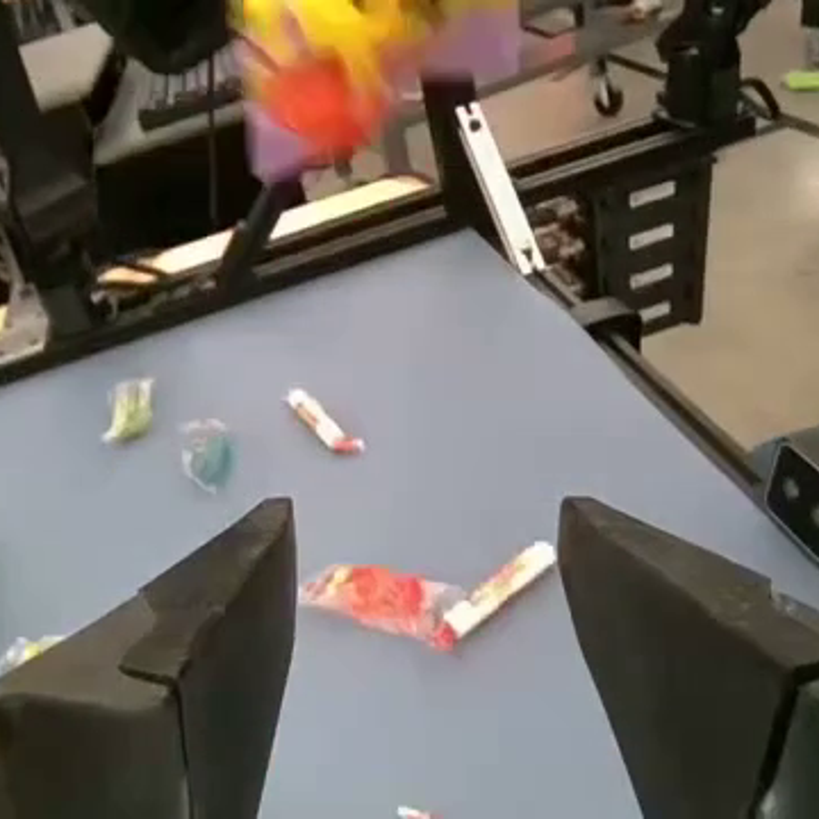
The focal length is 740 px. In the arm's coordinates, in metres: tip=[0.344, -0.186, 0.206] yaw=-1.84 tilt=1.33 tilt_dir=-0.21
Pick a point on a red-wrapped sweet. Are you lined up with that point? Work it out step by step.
Red-wrapped sweet: pixel (376, 597)
Going straight down, the gripper lands: below the image
Error right in the image ~ -0.043 m
Error up in the image ~ 0.169 m
Image right, in the arm's axes = (cos(yaw), sin(yaw)) = (cos(-1.84), sin(-1.84)) = (-0.266, -0.964)
Image up, in the arm's axes = (-sin(yaw), cos(yaw)) = (0.964, -0.266)
Move = error right * image right + error up * image up = -0.043 * (-0.266, -0.964) + 0.169 * (0.964, -0.266) = (0.174, -0.004) m
New position = tip + move = (0.344, -0.186) + (0.174, -0.004) = (0.518, -0.190) m
Distance to move = sqrt(0.174**2 + (-0.004)**2) = 0.174 m
Lined up (within 0.02 m)? 0.174 >= 0.02, so no
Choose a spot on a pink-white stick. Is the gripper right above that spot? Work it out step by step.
Pink-white stick: pixel (501, 585)
Going straight down, the gripper lands: below the image
Error right in the image ~ 0.016 m
Error up in the image ~ 0.160 m
Image right, in the arm's axes = (cos(yaw), sin(yaw)) = (cos(-1.84), sin(-1.84)) = (-0.266, -0.964)
Image up, in the arm's axes = (-sin(yaw), cos(yaw)) = (0.964, -0.266)
Move = error right * image right + error up * image up = 0.016 * (-0.266, -0.964) + 0.160 * (0.964, -0.266) = (0.150, -0.058) m
New position = tip + move = (0.344, -0.186) + (0.150, -0.058) = (0.494, -0.244) m
Distance to move = sqrt(0.150**2 + (-0.058)**2) = 0.161 m
Lined up (within 0.02 m)? 0.161 >= 0.02, so no
